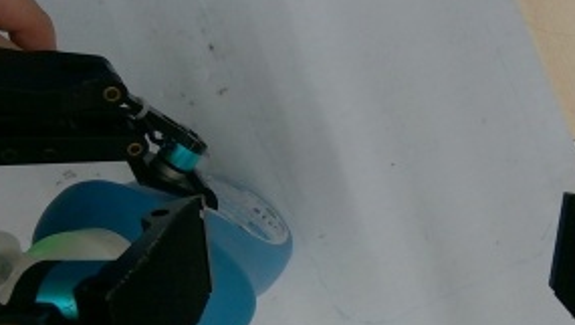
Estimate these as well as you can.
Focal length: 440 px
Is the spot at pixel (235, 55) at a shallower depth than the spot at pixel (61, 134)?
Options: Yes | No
No
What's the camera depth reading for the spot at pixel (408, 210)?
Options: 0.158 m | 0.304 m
0.304 m
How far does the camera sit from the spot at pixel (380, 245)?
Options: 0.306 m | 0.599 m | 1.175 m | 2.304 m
0.306 m
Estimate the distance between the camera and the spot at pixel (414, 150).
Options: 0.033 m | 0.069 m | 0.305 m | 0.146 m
0.305 m
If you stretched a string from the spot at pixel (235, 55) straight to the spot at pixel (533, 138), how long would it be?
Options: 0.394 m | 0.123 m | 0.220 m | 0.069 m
0.220 m
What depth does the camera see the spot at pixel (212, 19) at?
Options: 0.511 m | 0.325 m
0.325 m
